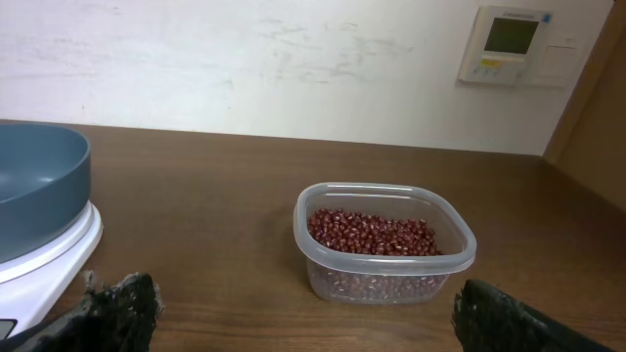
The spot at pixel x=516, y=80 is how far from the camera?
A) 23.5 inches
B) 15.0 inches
A
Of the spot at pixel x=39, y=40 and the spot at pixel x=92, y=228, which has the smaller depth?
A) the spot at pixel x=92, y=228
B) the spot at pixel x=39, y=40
A
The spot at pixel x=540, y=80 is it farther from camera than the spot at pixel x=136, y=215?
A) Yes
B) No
A
